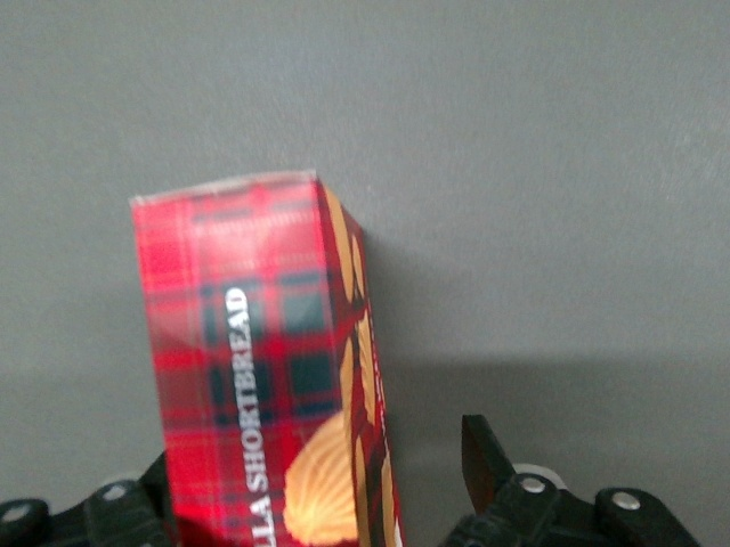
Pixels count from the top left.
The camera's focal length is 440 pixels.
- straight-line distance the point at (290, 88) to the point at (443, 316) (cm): 11.7
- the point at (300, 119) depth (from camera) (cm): 18.9
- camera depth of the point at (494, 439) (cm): 12.8
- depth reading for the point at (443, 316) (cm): 18.7
